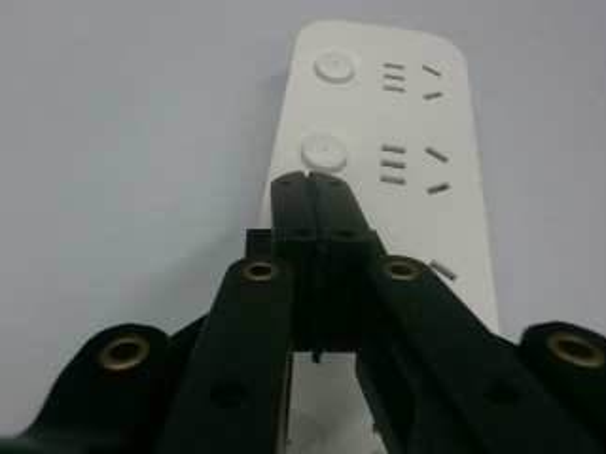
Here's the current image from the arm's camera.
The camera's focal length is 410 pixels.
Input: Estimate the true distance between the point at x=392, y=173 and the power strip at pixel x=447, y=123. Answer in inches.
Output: 1.3 in
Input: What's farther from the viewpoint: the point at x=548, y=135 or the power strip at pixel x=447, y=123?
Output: The point at x=548, y=135
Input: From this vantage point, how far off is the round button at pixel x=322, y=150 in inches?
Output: 5.3 in
